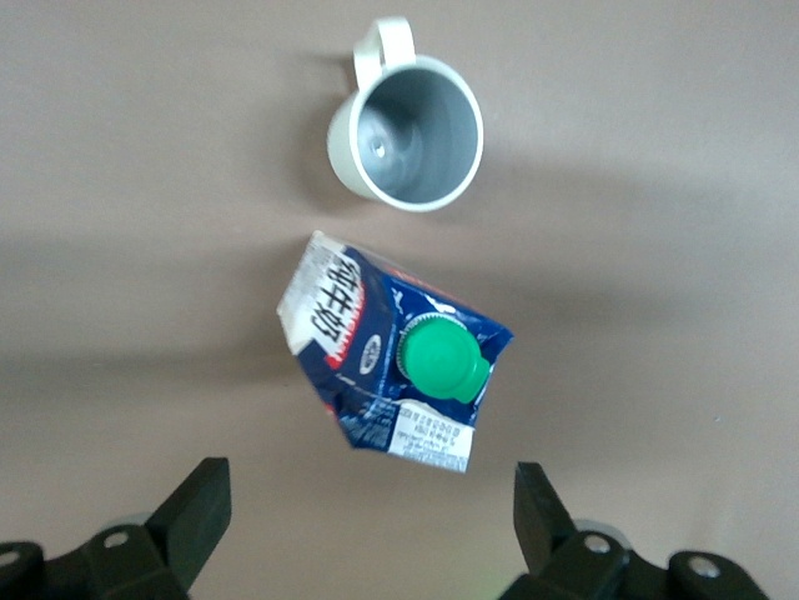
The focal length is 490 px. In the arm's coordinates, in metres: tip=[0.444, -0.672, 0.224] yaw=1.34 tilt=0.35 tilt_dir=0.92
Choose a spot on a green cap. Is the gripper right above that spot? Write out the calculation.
Green cap: at (440, 356)
Where the gripper would land: (356, 452)
Error right in the image ≈ 0.031 m
Error up in the image ≈ 0.038 m
Image right, in the arm's axes = (cos(yaw), sin(yaw)) = (cos(1.34), sin(1.34)) = (0.229, 0.973)
Image up, in the arm's axes = (-sin(yaw), cos(yaw)) = (-0.973, 0.229)
Move = error right × image right + error up × image up = 0.031 × (0.229, 0.973) + 0.038 × (-0.973, 0.229) = (-0.030, 0.039) m
New position = tip + move = (0.444, -0.672) + (-0.030, 0.039) = (0.414, -0.633) m
Distance to move = √((-0.030)² + 0.039²) = 0.049 m
Lined up (within 0.02 m)? 0.049 ≥ 0.02, so no
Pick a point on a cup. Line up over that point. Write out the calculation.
Cup: at (406, 134)
Where the gripper would land: (356, 452)
Error right in the image ≈ 0.088 m
Error up in the image ≈ 0.141 m
Image right, in the arm's axes = (cos(yaw), sin(yaw)) = (cos(1.34), sin(1.34)) = (0.229, 0.973)
Image up, in the arm's axes = (-sin(yaw), cos(yaw)) = (-0.973, 0.229)
Move = error right × image right + error up × image up = 0.088 × (0.229, 0.973) + 0.141 × (-0.973, 0.229) = (-0.117, 0.118) m
New position = tip + move = (0.444, -0.672) + (-0.117, 0.118) = (0.327, -0.554) m
Distance to move = √((-0.117)² + 0.118²) = 0.166 m
Lined up already (within 0.02 m)? 0.166 ≥ 0.02, so no
